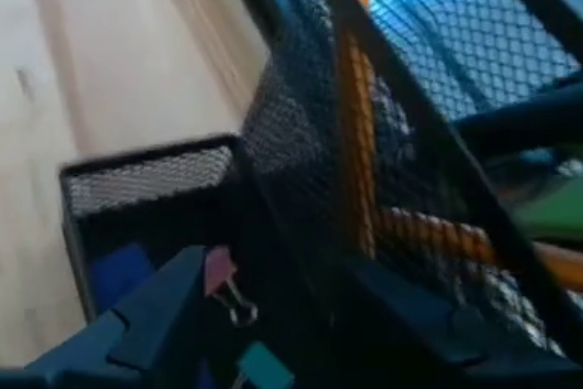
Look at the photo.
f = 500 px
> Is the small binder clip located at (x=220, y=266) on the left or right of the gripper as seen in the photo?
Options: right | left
left
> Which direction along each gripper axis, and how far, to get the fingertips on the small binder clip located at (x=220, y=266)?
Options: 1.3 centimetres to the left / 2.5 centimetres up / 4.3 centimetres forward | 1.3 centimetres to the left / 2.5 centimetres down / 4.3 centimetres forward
1.3 centimetres to the left / 2.5 centimetres down / 4.3 centimetres forward
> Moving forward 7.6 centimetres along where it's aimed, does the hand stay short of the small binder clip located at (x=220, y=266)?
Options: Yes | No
No
